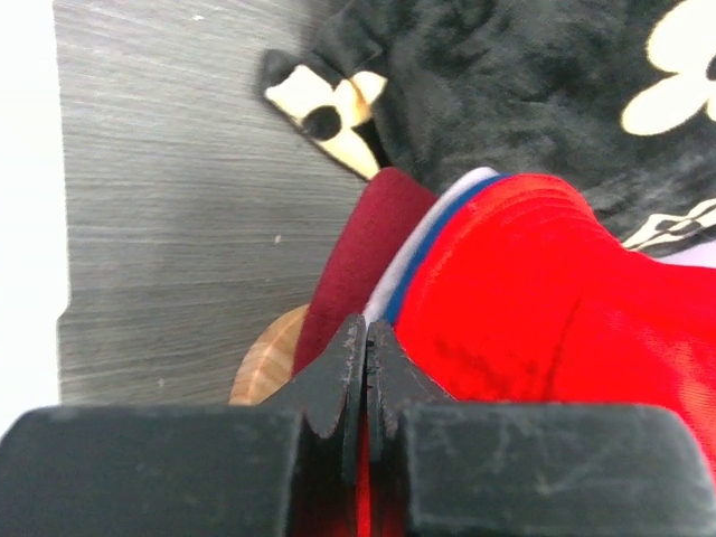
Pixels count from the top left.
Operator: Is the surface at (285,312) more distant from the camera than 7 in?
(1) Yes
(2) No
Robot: (1) Yes
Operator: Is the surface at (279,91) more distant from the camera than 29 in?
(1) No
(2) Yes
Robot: (1) No
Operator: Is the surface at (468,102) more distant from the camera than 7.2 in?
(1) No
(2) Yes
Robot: (2) Yes
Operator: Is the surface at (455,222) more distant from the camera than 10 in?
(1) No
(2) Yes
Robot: (1) No
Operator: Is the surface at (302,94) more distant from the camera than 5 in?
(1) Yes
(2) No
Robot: (1) Yes
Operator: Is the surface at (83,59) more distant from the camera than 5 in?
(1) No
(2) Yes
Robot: (2) Yes
